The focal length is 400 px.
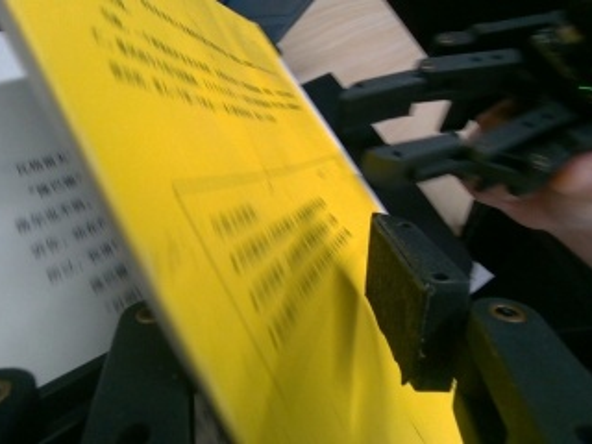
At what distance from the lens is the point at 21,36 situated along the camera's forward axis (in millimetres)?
60

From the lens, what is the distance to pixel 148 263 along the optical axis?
61 mm

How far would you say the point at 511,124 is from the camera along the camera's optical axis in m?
0.176

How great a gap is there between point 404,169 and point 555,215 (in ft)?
0.394

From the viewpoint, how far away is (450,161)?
176 millimetres

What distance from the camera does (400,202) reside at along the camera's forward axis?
0.737ft

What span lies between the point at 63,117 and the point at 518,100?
216 millimetres

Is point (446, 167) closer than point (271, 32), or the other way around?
point (446, 167)

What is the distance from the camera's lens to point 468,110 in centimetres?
22.2

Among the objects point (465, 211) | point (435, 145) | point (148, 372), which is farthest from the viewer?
point (465, 211)

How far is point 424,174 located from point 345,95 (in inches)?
1.97

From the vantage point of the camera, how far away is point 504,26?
0.208 meters

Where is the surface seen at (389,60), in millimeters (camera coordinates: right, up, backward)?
(95, 166, -417)

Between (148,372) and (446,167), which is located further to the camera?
(446,167)

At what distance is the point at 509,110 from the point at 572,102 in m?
0.032

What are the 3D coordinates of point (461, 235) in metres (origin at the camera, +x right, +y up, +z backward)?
(0.138, -0.012, -0.347)

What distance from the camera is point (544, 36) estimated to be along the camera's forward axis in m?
0.202
